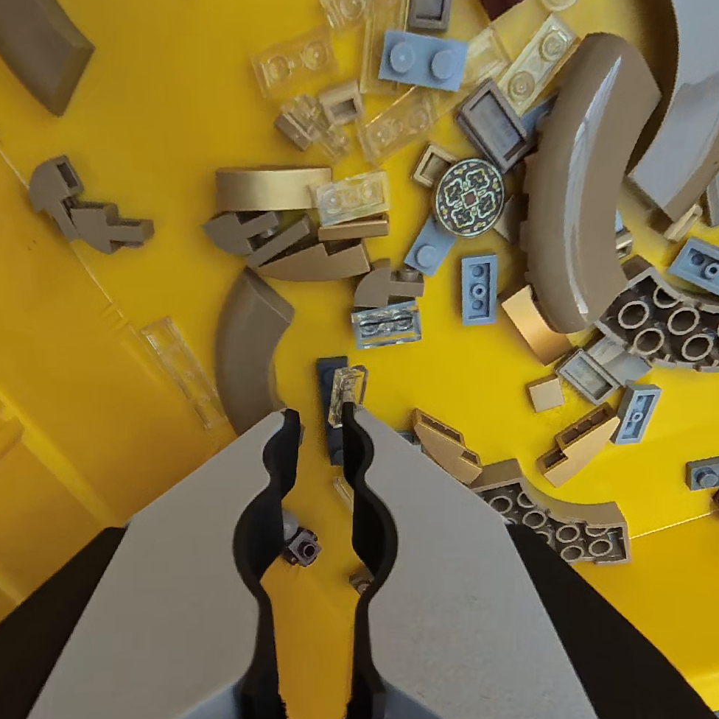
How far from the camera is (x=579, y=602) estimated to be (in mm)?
78

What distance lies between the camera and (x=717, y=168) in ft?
0.423

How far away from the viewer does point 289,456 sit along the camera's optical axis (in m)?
0.121

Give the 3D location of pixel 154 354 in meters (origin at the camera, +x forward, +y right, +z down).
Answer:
(0.157, -0.055, 0.001)

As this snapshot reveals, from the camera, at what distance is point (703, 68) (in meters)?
0.123

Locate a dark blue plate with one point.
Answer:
(329,372)

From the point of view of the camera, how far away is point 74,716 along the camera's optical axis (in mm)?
59

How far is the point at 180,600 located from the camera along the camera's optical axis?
76mm

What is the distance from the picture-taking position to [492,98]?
131 millimetres

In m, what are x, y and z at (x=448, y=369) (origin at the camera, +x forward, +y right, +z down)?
(0.159, 0.022, 0.005)

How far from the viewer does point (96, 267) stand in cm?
14.9
